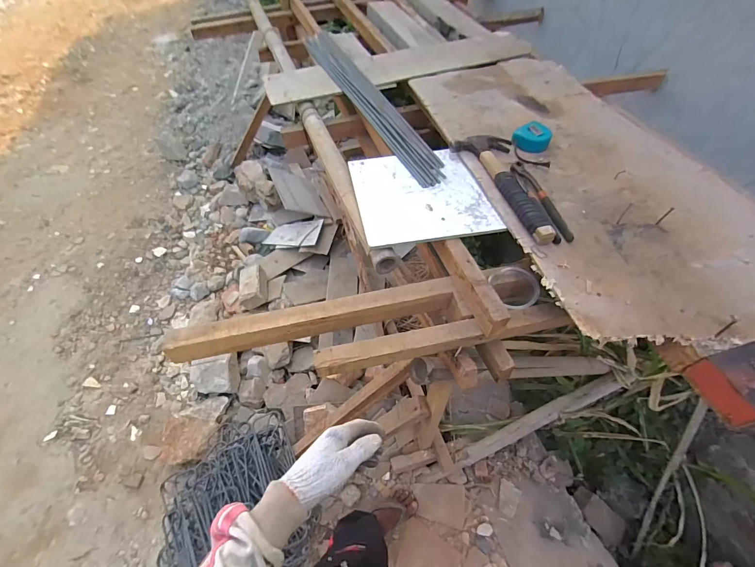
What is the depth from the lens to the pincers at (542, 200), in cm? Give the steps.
Opposite edges: (514, 163), (573, 240)
Actual size across the line of sight: about 19.3 cm
Size in the image = sqrt((573 - 514)^2 + (240 - 163)^2) = 97 px
Focal length: about 350 px
Depth = focal length * actual size / size in the image = 350 * 19.3 / 97 = 69.6 cm
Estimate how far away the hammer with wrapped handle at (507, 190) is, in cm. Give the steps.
Opposite edges: (465, 138), (559, 240)
Actual size across the line of sight: about 28.8 cm
Size in the image = sqrt((559 - 465)^2 + (240 - 138)^2) = 139 px
Depth = focal length * actual size / size in the image = 350 * 28.8 / 139 = 72.5 cm
